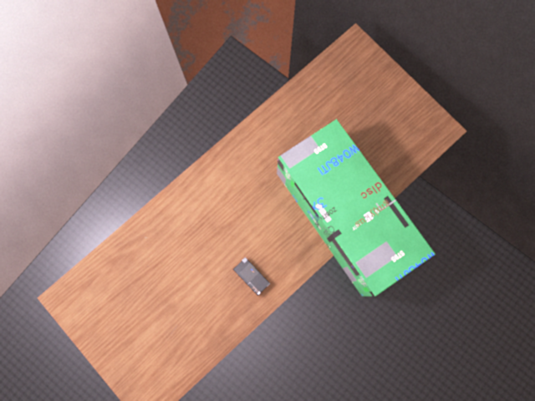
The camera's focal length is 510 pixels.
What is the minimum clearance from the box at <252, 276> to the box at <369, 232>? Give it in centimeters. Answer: 11 centimeters.
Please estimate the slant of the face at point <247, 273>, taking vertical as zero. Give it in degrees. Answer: 90 degrees.
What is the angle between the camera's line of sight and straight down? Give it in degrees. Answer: 11 degrees.
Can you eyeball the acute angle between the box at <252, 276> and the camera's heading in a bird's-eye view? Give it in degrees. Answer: 44 degrees.
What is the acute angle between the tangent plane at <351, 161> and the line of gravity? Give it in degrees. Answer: 90 degrees.
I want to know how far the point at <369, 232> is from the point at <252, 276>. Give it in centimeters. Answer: 20 centimeters.
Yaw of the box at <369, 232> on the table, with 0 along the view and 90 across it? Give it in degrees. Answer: 34 degrees.
